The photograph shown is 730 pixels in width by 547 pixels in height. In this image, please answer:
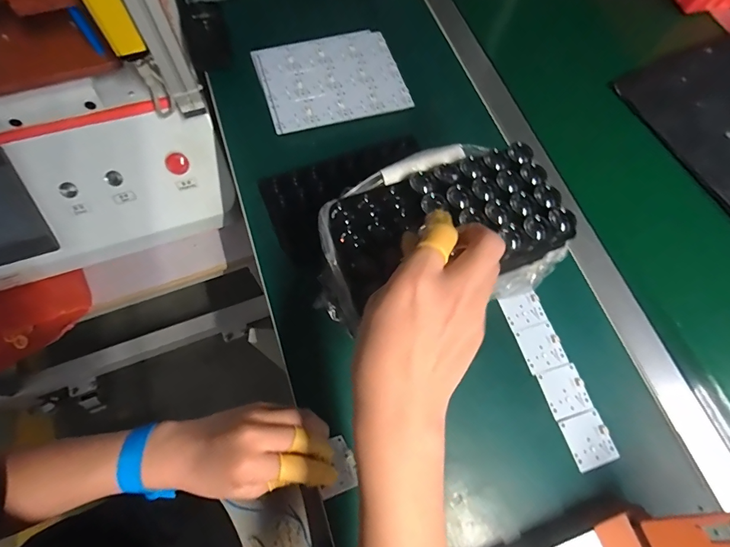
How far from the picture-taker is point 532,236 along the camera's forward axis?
31.8 centimetres

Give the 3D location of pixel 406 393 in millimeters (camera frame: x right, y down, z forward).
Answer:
(23, 67, 221)

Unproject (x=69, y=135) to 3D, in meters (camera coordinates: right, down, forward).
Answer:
(-0.391, -0.182, 0.521)

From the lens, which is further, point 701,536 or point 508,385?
point 508,385

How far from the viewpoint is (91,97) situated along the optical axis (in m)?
0.51

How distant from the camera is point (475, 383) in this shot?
0.41 meters

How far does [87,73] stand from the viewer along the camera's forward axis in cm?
48.8

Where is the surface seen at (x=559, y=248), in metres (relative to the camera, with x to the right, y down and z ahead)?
(0.171, -0.022, 0.346)

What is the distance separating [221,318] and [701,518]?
0.94 m

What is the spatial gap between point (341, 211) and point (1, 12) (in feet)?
1.62

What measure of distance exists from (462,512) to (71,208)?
61.5 centimetres

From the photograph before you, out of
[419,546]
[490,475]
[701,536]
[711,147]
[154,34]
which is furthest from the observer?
[711,147]

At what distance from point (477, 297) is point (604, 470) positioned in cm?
28.1

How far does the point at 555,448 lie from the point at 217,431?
1.034ft

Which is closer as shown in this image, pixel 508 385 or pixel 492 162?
pixel 492 162

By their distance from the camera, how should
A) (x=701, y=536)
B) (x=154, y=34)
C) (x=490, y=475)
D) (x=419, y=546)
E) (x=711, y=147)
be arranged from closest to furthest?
(x=419, y=546)
(x=701, y=536)
(x=490, y=475)
(x=154, y=34)
(x=711, y=147)

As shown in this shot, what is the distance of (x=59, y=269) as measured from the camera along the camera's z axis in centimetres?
58.1

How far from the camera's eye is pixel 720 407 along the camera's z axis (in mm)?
417

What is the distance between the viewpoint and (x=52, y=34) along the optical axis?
504 mm

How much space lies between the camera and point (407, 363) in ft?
0.72

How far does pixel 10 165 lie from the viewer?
51.1cm

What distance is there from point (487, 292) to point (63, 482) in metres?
0.36

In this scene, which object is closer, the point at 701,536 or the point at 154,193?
the point at 701,536
